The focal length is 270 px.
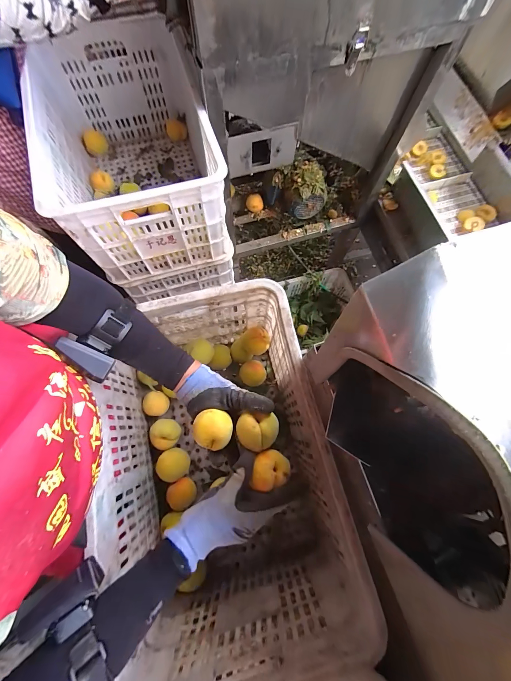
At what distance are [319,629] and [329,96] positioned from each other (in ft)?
3.438

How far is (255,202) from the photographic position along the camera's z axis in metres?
1.162

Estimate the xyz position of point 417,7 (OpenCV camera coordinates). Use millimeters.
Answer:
(331, -681, 560)

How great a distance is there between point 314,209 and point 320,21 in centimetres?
64.5

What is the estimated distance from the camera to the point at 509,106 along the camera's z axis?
106.1 cm

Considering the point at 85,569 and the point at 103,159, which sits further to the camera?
the point at 103,159

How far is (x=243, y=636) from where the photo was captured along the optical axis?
409 millimetres

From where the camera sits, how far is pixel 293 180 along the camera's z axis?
103.0 cm

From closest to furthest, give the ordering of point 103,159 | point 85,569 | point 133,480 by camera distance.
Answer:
point 85,569 → point 133,480 → point 103,159

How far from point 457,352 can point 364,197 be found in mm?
1231

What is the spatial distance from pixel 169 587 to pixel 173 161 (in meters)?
1.043

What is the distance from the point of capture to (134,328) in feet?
1.230

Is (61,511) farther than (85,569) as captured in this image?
No

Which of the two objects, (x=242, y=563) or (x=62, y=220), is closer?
(x=62, y=220)

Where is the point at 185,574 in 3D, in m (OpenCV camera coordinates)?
(-0.081, 0.272, 0.318)

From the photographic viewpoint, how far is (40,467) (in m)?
0.210

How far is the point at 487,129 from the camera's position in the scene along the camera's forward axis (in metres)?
1.082

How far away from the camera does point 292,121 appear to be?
0.716 meters

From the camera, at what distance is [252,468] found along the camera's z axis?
0.372m

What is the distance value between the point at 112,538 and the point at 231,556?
0.303 meters

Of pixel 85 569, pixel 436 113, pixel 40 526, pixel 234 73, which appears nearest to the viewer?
pixel 40 526

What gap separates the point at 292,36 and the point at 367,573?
915 millimetres

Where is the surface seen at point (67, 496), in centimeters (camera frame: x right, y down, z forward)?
(-16.9, 14.0, 24.7)
